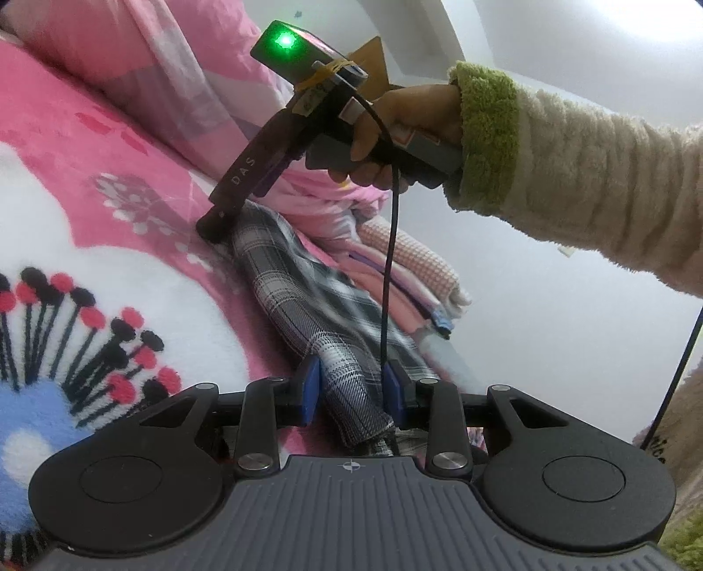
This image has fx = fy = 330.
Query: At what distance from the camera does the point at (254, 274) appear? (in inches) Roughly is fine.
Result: ~8in
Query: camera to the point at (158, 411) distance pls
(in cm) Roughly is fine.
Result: ~7cm
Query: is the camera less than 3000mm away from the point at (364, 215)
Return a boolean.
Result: True
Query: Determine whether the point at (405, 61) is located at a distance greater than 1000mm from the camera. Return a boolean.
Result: True
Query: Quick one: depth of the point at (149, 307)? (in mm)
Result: ~122mm
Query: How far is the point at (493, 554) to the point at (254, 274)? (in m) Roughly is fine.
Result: ~0.20m
